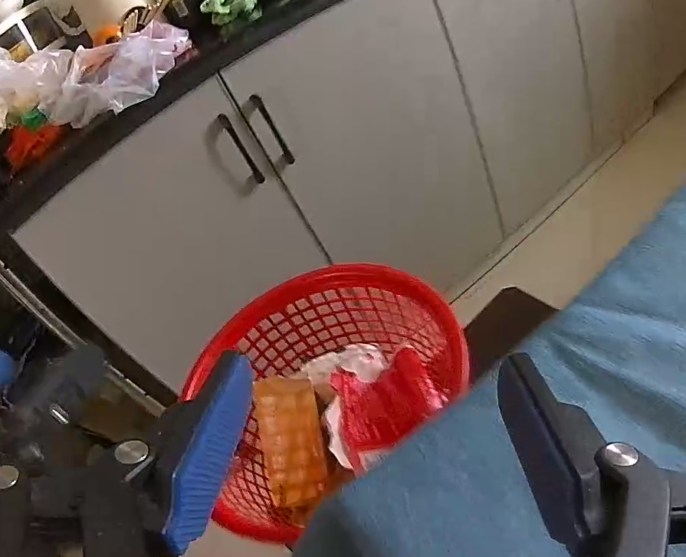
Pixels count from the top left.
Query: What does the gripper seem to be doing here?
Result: It seems to be putting something into the basket or picking something out of it.
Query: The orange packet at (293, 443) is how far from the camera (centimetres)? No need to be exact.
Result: Approx. 33cm.
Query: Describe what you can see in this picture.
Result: A gripper with two dark fingers, one with a blue ribbed pad, is held in a kitchen above a red plastic basket with wrappers in it. Light grey cabinets stand behind it under a dark countertop holding plastic bags and other items. Blue fabric covers much of the right side.
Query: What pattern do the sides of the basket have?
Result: An open grid of holes
